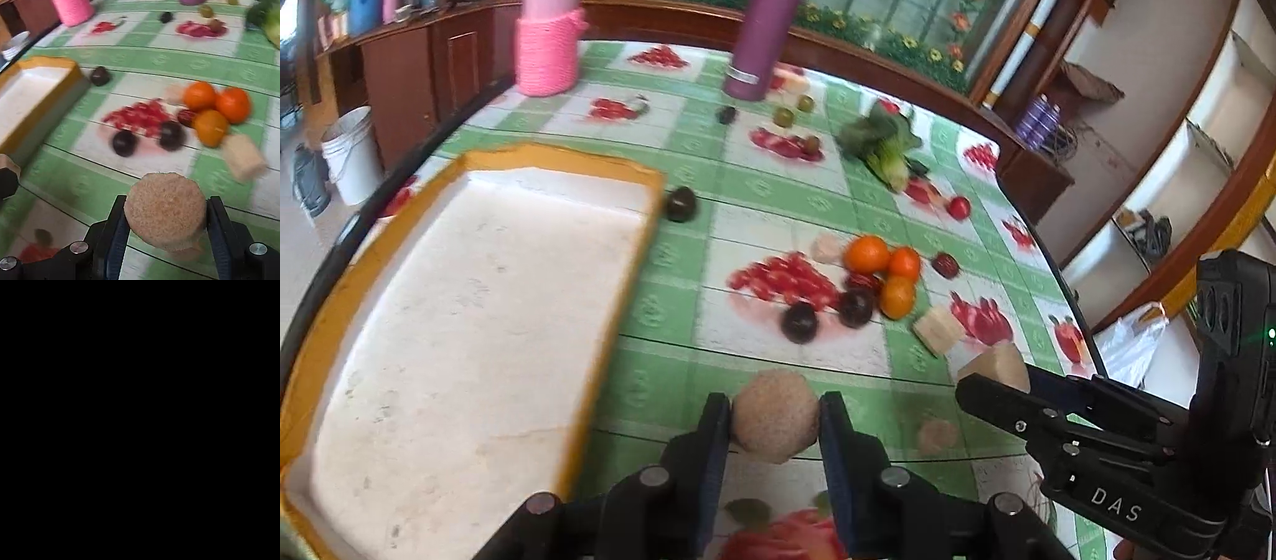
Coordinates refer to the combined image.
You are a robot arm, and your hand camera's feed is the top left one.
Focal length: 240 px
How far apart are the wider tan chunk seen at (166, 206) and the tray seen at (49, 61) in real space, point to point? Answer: About 0.309 meters.
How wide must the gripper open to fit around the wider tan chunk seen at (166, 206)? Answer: About 0.036 meters.
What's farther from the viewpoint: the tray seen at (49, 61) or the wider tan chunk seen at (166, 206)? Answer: The tray.
